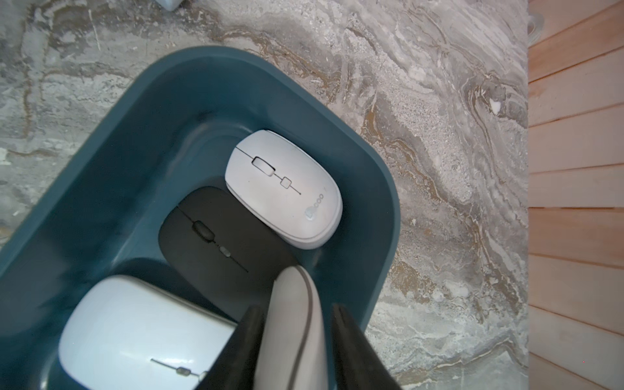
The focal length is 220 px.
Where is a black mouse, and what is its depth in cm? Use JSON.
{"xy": [219, 242], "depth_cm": 14.6}
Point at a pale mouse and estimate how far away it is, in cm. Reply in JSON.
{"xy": [135, 331], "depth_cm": 12.6}
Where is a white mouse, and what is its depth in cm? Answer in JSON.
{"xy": [283, 188], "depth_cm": 15.8}
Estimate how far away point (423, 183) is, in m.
0.240
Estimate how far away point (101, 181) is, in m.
0.106
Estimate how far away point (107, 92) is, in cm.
15.0
